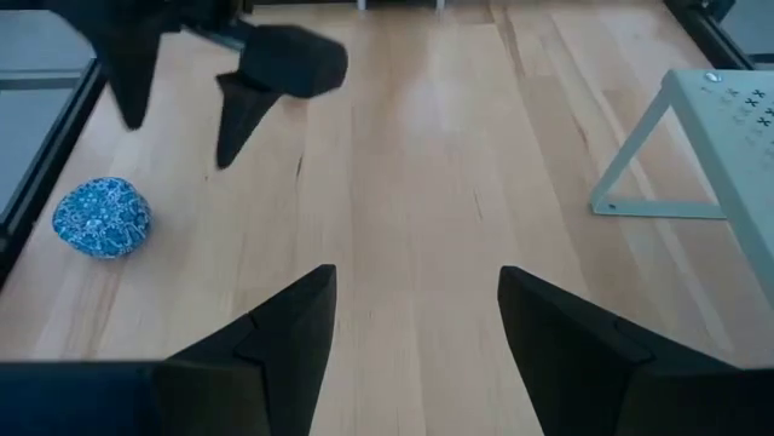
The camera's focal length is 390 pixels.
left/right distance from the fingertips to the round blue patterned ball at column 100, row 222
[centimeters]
22.8 cm left
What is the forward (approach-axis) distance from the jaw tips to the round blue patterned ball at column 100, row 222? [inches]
7.1 in
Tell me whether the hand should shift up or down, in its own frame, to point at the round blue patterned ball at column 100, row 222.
down
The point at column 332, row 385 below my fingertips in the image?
yes
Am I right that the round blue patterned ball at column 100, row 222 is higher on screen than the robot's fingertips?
yes
